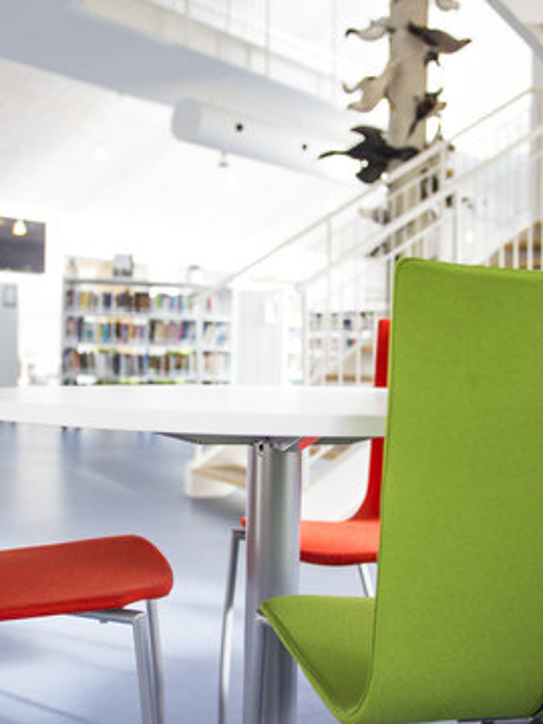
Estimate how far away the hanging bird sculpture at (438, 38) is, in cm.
354.7
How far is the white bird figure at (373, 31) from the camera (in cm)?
363.3
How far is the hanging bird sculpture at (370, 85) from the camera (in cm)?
364.3
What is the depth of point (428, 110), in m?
3.636
